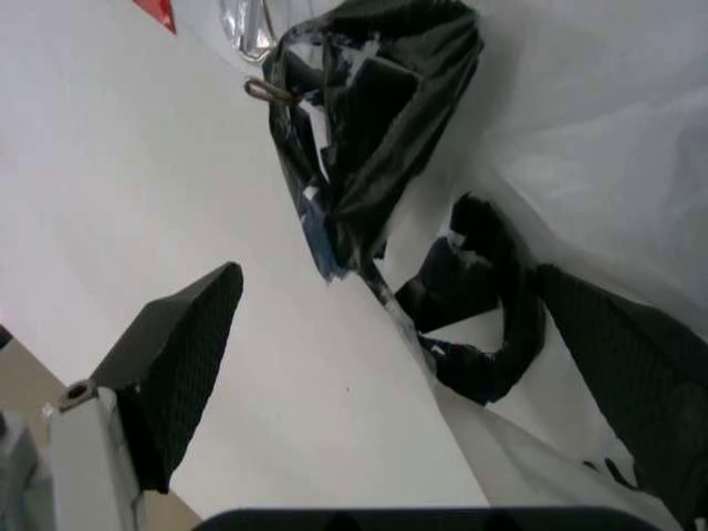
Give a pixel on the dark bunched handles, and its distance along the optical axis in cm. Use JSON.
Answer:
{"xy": [376, 121], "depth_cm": 9.0}

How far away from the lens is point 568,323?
10.4 centimetres

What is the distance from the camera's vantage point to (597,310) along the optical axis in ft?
0.297

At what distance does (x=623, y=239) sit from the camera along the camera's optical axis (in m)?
0.102

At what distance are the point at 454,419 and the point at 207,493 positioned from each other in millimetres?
515

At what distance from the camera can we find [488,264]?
0.380 ft

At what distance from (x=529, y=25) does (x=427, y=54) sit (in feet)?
0.091

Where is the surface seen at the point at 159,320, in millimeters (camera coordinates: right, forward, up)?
(-46, 87, -10)

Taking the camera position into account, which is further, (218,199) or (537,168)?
(218,199)

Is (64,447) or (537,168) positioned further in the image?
(537,168)

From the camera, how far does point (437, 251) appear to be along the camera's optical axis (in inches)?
4.63

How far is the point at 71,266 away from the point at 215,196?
0.257 m

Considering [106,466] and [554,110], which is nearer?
[106,466]

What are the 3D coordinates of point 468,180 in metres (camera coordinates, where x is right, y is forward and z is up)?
(0.039, 0.116, 0.021)

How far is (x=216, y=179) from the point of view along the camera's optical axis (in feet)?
0.582

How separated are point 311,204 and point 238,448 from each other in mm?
325

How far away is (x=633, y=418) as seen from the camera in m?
0.083

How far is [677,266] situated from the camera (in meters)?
0.099
